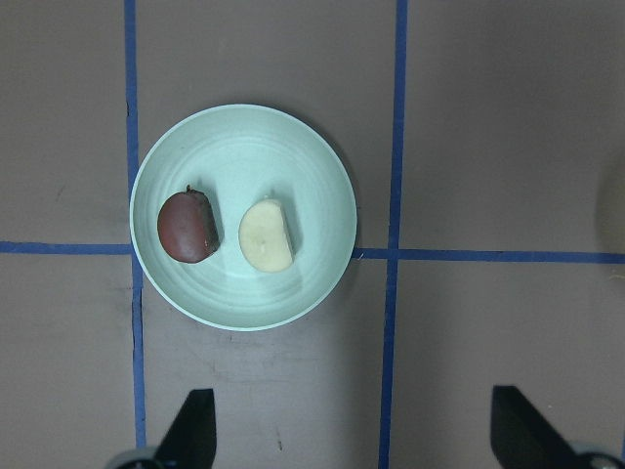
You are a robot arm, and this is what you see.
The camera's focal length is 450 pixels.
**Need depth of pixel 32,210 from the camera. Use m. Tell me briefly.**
0.424 meters from the camera.

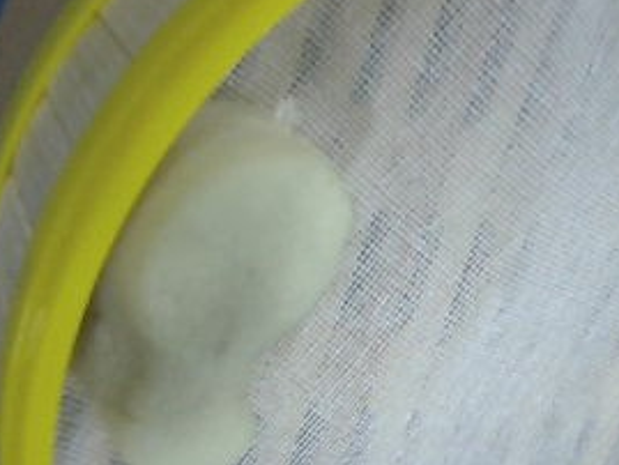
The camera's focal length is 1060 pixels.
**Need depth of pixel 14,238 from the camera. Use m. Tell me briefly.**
0.201 meters from the camera.

